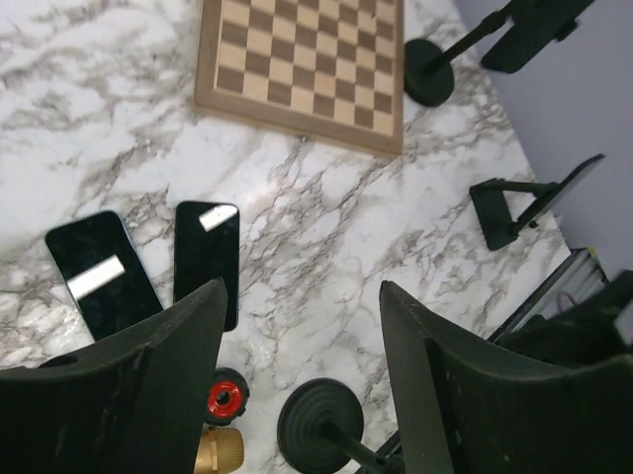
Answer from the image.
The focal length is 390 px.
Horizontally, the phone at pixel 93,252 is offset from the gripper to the left.
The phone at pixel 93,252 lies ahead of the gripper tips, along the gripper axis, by 15.8 centimetres.
